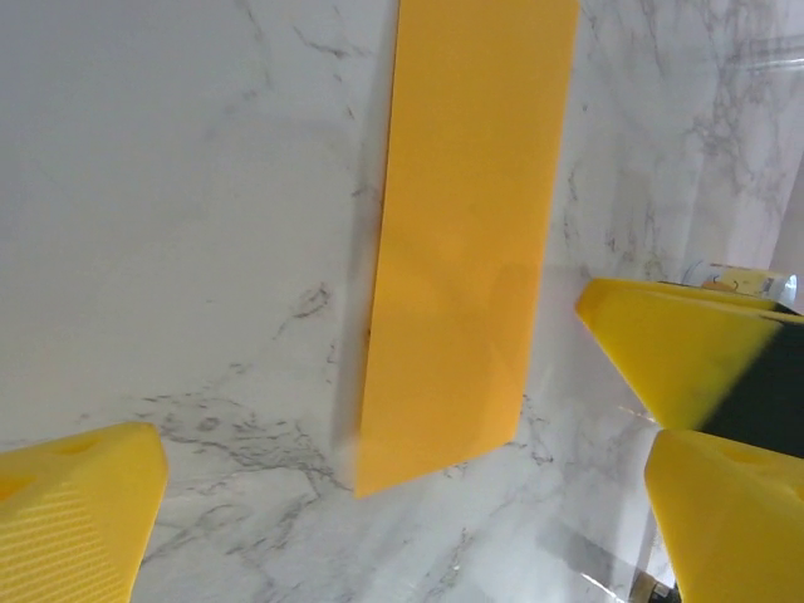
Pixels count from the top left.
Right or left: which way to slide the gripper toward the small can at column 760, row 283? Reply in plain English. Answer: To center on the small can at column 760, row 283, the arm must translate right.
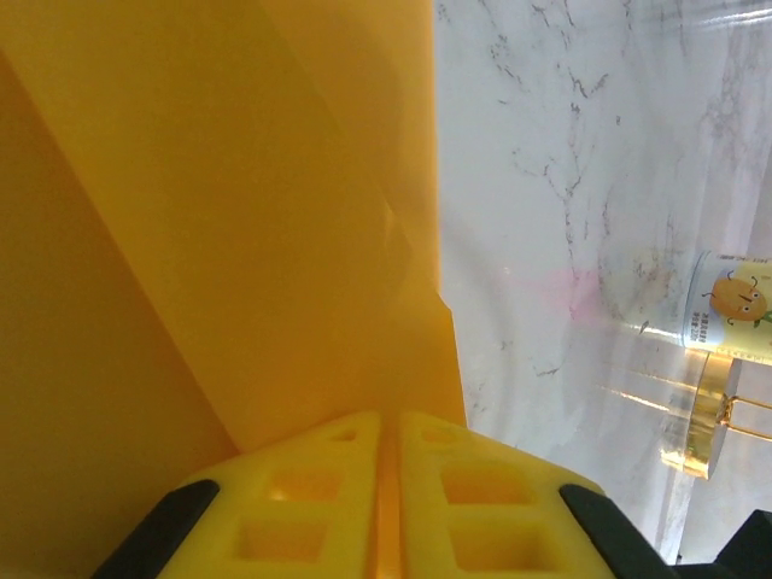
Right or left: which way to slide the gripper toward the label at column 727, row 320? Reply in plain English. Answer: To center on the label at column 727, row 320, the arm must translate right.
